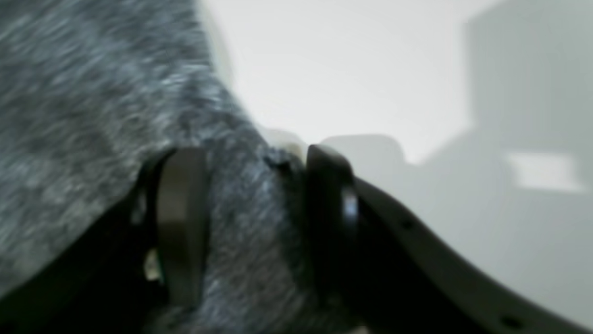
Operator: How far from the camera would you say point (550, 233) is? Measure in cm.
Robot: 9 centimetres
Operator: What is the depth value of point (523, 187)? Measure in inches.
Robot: 4 inches
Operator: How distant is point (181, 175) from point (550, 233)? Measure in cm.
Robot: 9 centimetres
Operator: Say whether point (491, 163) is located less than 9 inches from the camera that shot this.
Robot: yes
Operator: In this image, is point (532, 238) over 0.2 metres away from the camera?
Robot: no
